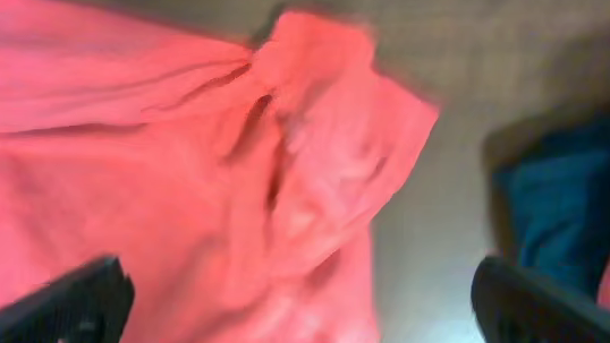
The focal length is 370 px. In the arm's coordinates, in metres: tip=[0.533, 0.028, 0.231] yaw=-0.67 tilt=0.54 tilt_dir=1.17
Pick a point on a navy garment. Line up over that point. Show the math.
Navy garment: at (565, 186)
Where the gripper would land: (342, 241)
Error right in the image ≈ 0.161 m
Error up in the image ≈ 0.046 m
Image right, in the arm's axes = (cos(yaw), sin(yaw)) = (cos(-0.67), sin(-0.67)) = (0.784, -0.621)
Image up, in the arm's axes = (-sin(yaw), cos(yaw)) = (0.621, 0.784)
Move = error right × image right + error up × image up = 0.161 × (0.784, -0.621) + 0.046 × (0.621, 0.784) = (0.155, -0.064) m
New position = tip + move = (0.533, 0.028) + (0.155, -0.064) = (0.688, -0.036) m
Distance to move = √(0.155² + (-0.064)²) = 0.168 m
Lined up already (within 0.02 m)? 0.168 ≥ 0.02, so no
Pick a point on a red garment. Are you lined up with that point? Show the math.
Red garment: at (163, 147)
Where the gripper would land: (342, 241)
Error right in the image ≈ -0.169 m
Error up in the image ≈ 0.087 m
Image right, in the arm's axes = (cos(yaw), sin(yaw)) = (cos(-0.67), sin(-0.67)) = (0.784, -0.621)
Image up, in the arm's axes = (-sin(yaw), cos(yaw)) = (0.621, 0.784)
Move = error right × image right + error up × image up = -0.169 × (0.784, -0.621) + 0.087 × (0.621, 0.784) = (-0.078, 0.173) m
New position = tip + move = (0.533, 0.028) + (-0.078, 0.173) = (0.455, 0.201) m
Distance to move = √((-0.078)² + 0.173²) = 0.190 m
Lined up (within 0.02 m)? 0.190 ≥ 0.02, so no
